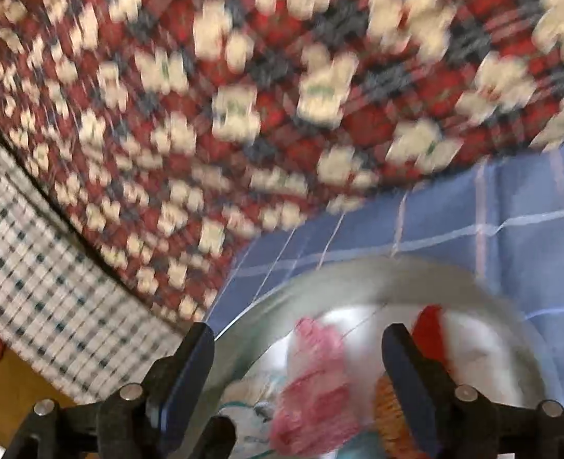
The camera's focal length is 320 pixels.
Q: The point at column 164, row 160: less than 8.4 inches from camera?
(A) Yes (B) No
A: (B)
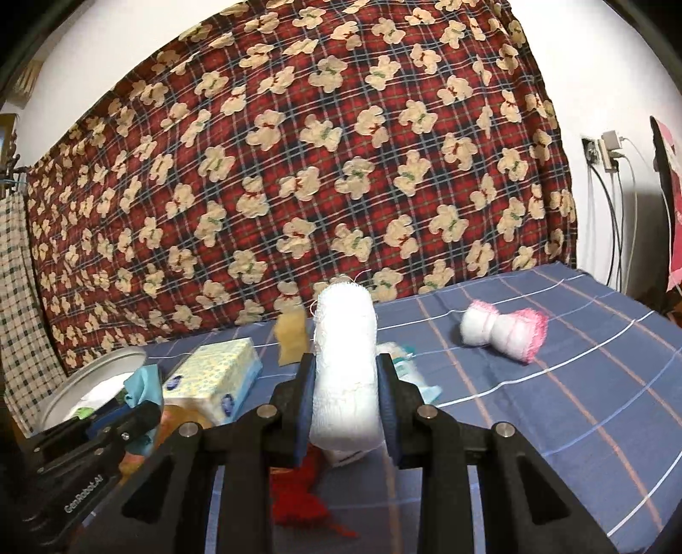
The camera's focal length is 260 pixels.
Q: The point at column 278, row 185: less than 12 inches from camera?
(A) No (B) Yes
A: (A)
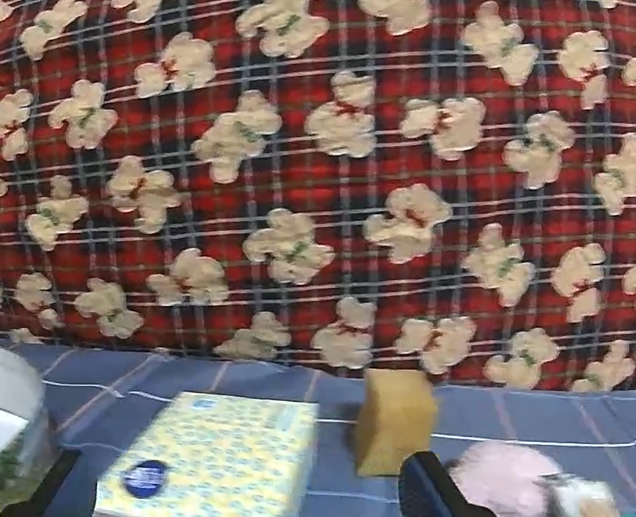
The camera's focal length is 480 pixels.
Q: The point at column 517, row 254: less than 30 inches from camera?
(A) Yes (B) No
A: (A)
